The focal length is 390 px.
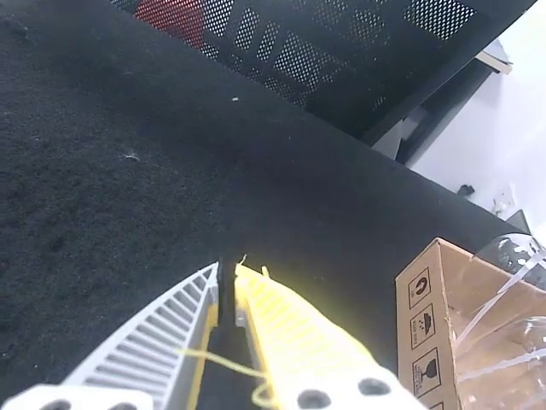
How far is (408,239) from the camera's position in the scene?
0.359 metres

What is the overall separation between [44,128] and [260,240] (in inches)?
6.98

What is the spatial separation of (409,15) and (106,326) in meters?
0.426

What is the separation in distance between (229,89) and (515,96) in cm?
161.3

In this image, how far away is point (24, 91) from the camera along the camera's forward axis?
30.1cm

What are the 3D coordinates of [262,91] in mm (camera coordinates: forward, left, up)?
(446, 0, 124)

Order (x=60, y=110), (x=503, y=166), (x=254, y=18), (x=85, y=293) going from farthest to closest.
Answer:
(x=503, y=166) → (x=254, y=18) → (x=60, y=110) → (x=85, y=293)

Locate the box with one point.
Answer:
[426,317]

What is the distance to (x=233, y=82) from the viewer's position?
0.434m

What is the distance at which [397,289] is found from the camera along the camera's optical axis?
0.305 meters

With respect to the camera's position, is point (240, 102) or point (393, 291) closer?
point (393, 291)

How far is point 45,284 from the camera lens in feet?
0.699

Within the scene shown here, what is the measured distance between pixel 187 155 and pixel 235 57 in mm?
278

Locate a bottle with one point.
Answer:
(512, 257)

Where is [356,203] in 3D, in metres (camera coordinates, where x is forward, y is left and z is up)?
(0.365, -0.088, -0.003)

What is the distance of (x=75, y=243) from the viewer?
0.234 meters

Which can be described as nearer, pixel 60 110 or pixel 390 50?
pixel 60 110

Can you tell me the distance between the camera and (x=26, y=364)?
18.6 centimetres

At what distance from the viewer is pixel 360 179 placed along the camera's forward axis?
396 millimetres
